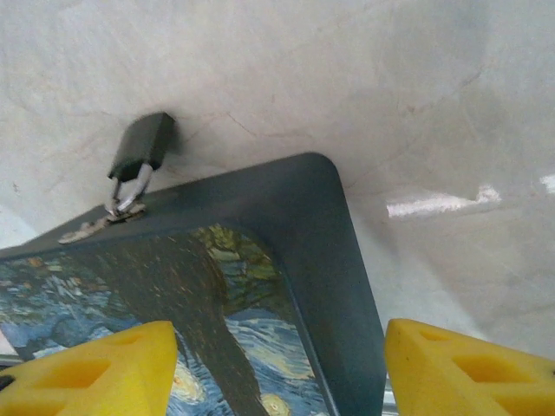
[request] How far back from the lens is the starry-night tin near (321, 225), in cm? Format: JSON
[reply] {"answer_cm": 11.3}
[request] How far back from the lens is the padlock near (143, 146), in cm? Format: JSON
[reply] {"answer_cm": 15.2}
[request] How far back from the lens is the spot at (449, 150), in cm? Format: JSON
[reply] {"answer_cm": 12.8}
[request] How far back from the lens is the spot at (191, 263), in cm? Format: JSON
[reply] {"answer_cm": 9.5}
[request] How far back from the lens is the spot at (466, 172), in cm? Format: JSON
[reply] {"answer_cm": 12.9}
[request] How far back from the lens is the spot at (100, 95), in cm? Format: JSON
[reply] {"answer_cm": 18.0}
